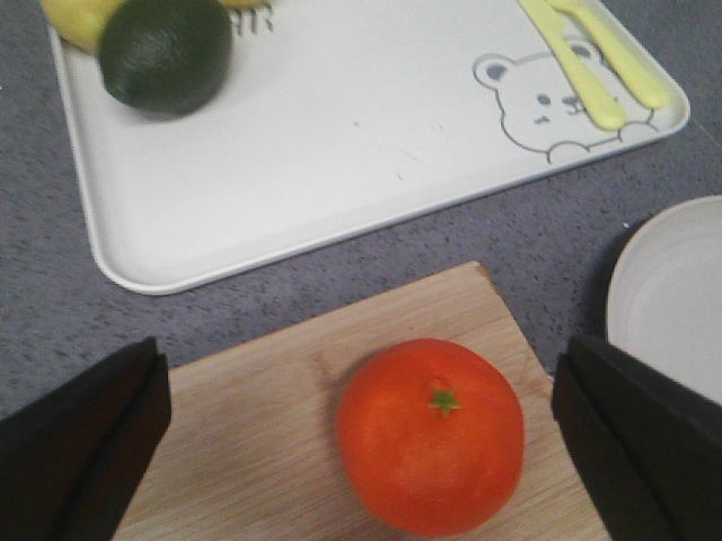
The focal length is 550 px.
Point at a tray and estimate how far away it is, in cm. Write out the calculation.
Pixel: (367, 115)
Edges: (77, 167), (673, 82)
Size in pixels = sqrt((673 - 77)^2 + (167 - 82)^2) = 602 px
Actual size: about 38.0 cm
Depth = focal length * actual size / size in pixels = 550 * 38.0 / 602 = 34.7 cm
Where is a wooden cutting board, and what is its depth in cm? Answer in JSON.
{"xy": [246, 464], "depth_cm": 23.1}
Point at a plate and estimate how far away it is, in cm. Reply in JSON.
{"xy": [666, 287], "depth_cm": 30.9}
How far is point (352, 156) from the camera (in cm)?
33.4
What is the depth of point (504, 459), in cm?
19.3
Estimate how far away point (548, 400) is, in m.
0.257
